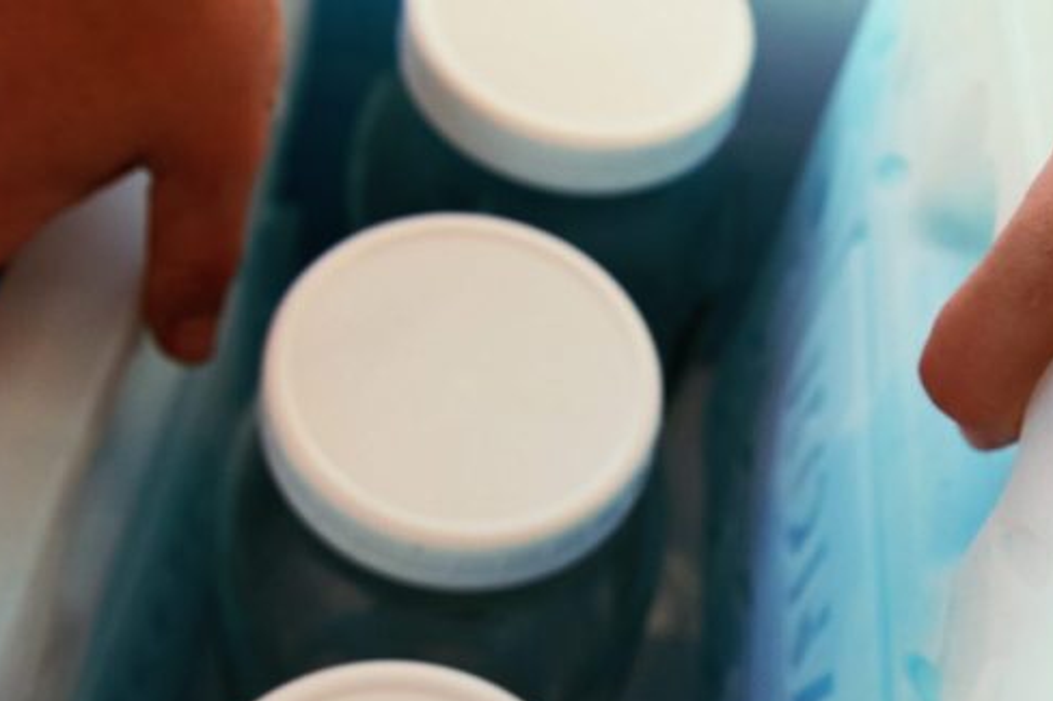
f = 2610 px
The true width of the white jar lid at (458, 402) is 3 inches.
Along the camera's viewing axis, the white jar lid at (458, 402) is 19 inches out.
